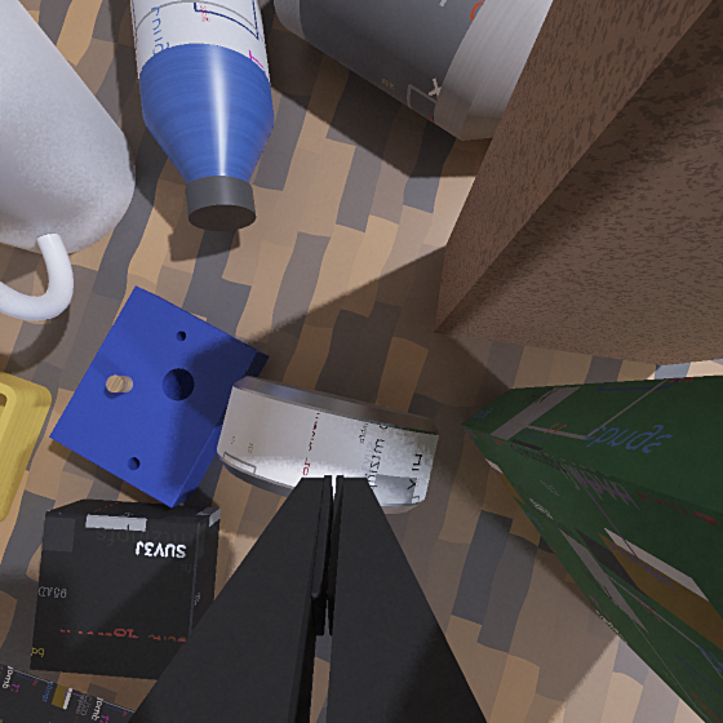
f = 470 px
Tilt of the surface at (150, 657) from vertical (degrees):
90
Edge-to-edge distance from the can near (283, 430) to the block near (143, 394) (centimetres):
0.8
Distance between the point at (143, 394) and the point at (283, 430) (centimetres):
9.8
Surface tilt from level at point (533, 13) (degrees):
34
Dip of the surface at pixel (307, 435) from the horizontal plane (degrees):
6
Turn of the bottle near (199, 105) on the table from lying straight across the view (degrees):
82
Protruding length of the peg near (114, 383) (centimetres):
0.8
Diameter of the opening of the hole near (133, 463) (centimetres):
0.6
